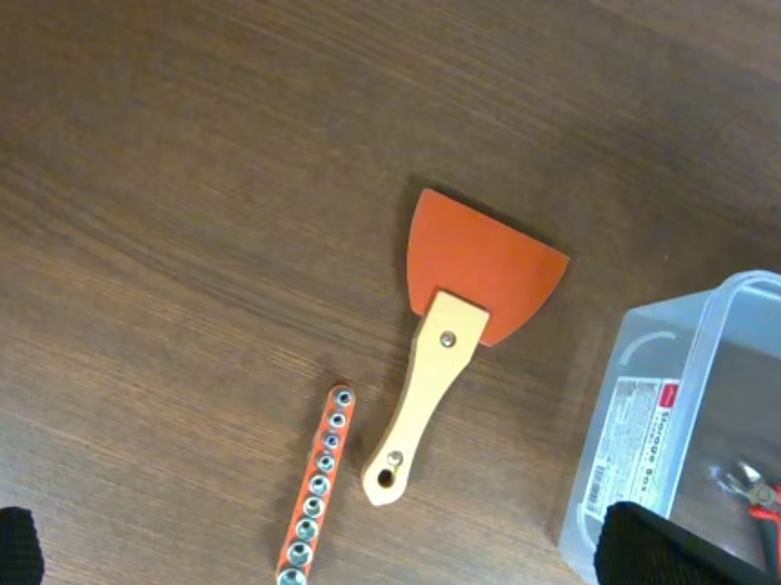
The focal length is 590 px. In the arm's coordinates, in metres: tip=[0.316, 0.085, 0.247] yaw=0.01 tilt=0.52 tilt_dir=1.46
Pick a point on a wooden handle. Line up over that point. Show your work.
Wooden handle: pixel (453, 326)
Going straight down, the gripper lands at: (292, 410)
Gap right in the picture ≈ 0.093 m
Gap up in the picture ≈ 0.051 m
Picture right, in the arm's axes = (cos(yaw), sin(yaw)) = (cos(0.01), sin(0.01)) = (1.000, 0.010)
Picture up, in the arm's axes = (-sin(yaw), cos(yaw)) = (-0.010, 1.000)
Move = gap right · picture right + gap up · picture up = 0.093 · (1.000, 0.010) + 0.051 · (-0.010, 1.000) = (0.092, 0.052) m
New position = tip + move = (0.316, 0.085) + (0.092, 0.052) = (0.408, 0.137) m
Distance to move = √(0.092² + 0.052²) = 0.106 m
Lined up before moving (within 0.02 m)? 0.106 ≥ 0.02, so no
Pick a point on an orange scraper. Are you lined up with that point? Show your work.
Orange scraper: pixel (485, 273)
Going straight down, the gripper lands at: (292, 410)
Gap right in the picture ≈ 0.113 m
Gap up in the picture ≈ 0.083 m
Picture right, in the arm's axes = (cos(yaw), sin(yaw)) = (cos(0.01), sin(0.01)) = (1.000, 0.010)
Picture up, in the arm's axes = (-sin(yaw), cos(yaw)) = (-0.010, 1.000)
Move = gap right · picture right + gap up · picture up = 0.113 · (1.000, 0.010) + 0.083 · (-0.010, 1.000) = (0.112, 0.084) m
New position = tip + move = (0.316, 0.085) + (0.112, 0.084) = (0.428, 0.169) m
Distance to move = √(0.112² + 0.084²) = 0.140 m
Lined up (within 0.02 m)? 0.140 ≥ 0.02, so no
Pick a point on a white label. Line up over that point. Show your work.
White label: pixel (625, 464)
Going straight down, the gripper lands at: (292, 410)
Gap right in the picture ≈ 0.173 m
Gap up in the picture ≈ -0.023 m
Picture right, in the arm's axes = (cos(yaw), sin(yaw)) = (cos(0.01), sin(0.01)) = (1.000, 0.010)
Picture up, in the arm's axes = (-sin(yaw), cos(yaw)) = (-0.010, 1.000)
Move = gap right · picture right + gap up · picture up = 0.173 · (1.000, 0.010) + (-0.023) · (-0.010, 1.000) = (0.173, -0.021) m
New position = tip + move = (0.316, 0.085) + (0.173, -0.021) = (0.489, 0.064) m
Distance to move = √(0.173² + (-0.021)²) = 0.174 m
Lined up before moving (within 0.02 m)? 0.174 ≥ 0.02, so no
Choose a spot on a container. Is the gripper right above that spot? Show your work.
Container: pixel (754, 373)
Going straight down, the gripper lands at: (292, 410)
Gap right in the picture ≈ 0.295 m
Gap up in the picture ≈ 0.024 m
Picture right, in the arm's axes = (cos(yaw), sin(yaw)) = (cos(0.01), sin(0.01)) = (1.000, 0.010)
Picture up, in the arm's axes = (-sin(yaw), cos(yaw)) = (-0.010, 1.000)
Move = gap right · picture right + gap up · picture up = 0.295 · (1.000, 0.010) + 0.024 · (-0.010, 1.000) = (0.295, 0.027) m
New position = tip + move = (0.316, 0.085) + (0.295, 0.027) = (0.611, 0.112) m
Distance to move = √(0.295² + 0.027²) = 0.296 m
Lined up (within 0.02 m)? 0.296 ≥ 0.02, so no
